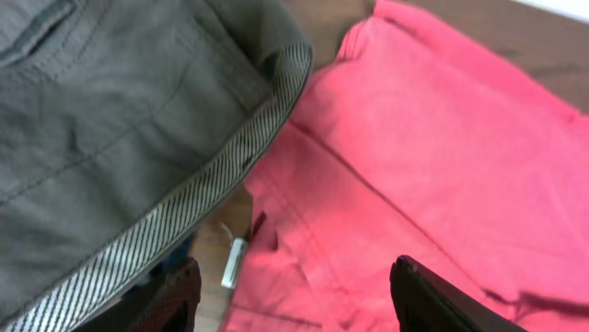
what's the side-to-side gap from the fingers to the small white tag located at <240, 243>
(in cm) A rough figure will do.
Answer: 4 centimetres to the left.
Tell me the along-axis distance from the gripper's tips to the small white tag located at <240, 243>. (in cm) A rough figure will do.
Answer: Roughly 9 centimetres.
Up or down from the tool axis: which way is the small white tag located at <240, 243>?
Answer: Down.
